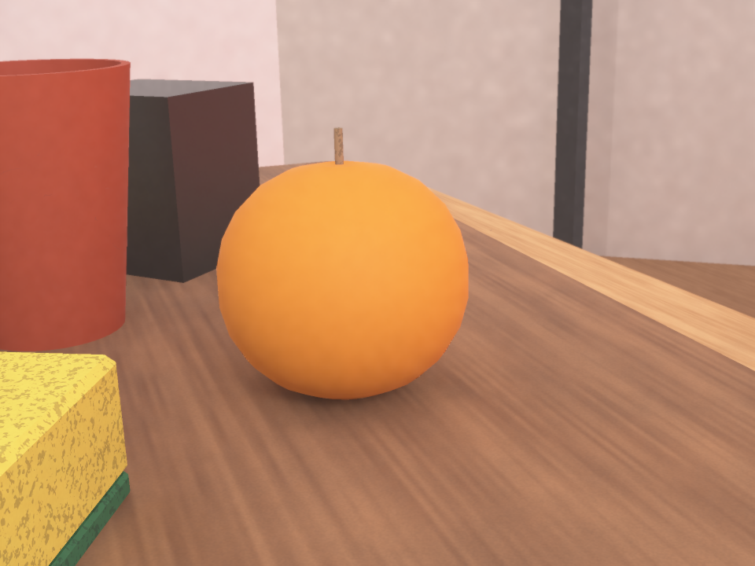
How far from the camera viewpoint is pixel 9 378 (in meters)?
0.211

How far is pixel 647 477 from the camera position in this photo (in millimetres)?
235

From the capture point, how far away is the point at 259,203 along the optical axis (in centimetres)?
26.4

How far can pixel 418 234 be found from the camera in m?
0.256

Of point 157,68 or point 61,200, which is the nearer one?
point 61,200

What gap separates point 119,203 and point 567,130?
2270 mm

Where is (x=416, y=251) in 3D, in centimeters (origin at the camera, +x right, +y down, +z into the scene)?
(1.0, -0.8, 25.4)

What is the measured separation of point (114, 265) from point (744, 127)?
2.609m

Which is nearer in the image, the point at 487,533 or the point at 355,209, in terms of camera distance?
the point at 487,533

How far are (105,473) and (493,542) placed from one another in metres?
0.088

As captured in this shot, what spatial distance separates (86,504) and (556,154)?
2442 millimetres

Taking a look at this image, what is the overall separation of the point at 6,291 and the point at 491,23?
263.3 centimetres

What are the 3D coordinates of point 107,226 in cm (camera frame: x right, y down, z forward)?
(-9.2, -1.9, 32.8)

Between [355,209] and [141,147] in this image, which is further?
[141,147]

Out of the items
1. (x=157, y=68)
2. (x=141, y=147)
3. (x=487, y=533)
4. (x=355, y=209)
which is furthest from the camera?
(x=157, y=68)

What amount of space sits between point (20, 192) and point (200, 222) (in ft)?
0.350

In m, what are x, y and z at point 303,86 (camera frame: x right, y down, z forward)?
(-0.233, -0.621, 3.044)

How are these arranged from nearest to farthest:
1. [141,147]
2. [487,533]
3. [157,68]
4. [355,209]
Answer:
1. [487,533]
2. [355,209]
3. [141,147]
4. [157,68]

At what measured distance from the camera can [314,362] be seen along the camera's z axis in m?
0.255

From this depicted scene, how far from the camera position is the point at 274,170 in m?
0.639

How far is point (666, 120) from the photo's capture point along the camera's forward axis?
272.2cm

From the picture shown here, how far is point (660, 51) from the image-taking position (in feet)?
8.773

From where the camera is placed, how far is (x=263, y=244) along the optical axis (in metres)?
0.255
